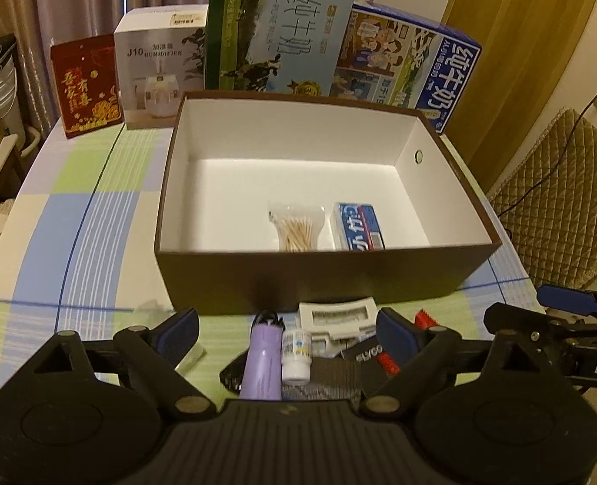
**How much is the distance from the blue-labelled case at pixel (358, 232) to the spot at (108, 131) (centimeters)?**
That's roughly 43.8 centimetres.

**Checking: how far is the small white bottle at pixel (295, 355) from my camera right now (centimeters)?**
Approximately 26.9 centimetres.

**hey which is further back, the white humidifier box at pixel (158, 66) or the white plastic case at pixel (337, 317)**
The white humidifier box.

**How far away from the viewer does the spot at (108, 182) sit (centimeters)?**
It's roughly 39.8 centimetres from the lens.

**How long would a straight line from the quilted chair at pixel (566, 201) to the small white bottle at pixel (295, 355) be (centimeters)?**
~86.4 centimetres

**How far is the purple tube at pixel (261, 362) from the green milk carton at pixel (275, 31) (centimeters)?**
About 41.8 centimetres.

